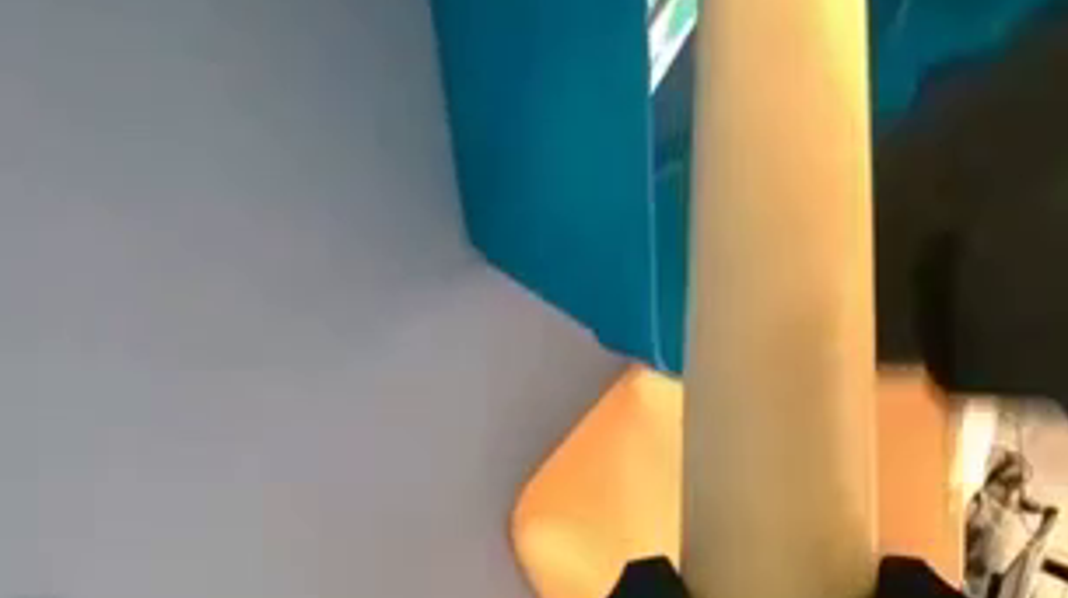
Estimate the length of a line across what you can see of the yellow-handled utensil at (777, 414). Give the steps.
Real span ≈ 1.6 cm
Edge pixels: (684, 414), (877, 414)
Apparent span = 877 − 684 = 193 px
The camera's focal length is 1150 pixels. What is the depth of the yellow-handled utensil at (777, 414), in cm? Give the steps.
Depth = focal length × real span / apparent span = 1150 × 1.6 / 193 = 9.5 cm
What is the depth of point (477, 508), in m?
0.34
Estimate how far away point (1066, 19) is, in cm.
11.8
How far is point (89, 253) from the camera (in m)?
0.22
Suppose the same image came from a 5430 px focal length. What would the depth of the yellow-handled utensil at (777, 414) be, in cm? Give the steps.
Depth = focal length × real span / apparent span = 5430 × 1.6 / 193 = 45.0 cm
